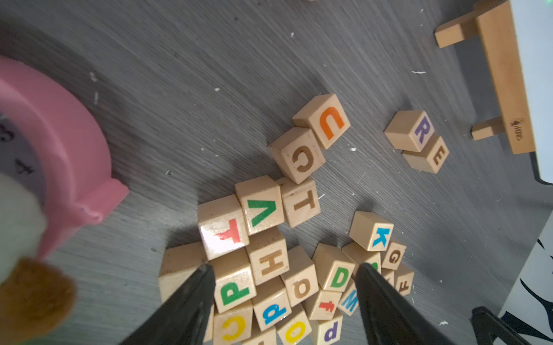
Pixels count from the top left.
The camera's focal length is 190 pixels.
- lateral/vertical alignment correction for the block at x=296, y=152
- 0.5 inches to the right / 1.3 inches up.
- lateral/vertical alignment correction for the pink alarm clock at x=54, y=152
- 3.8 inches to the left / 2.2 inches up.
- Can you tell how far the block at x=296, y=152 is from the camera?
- 5.5 inches.
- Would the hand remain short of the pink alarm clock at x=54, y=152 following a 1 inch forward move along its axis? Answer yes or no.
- No.
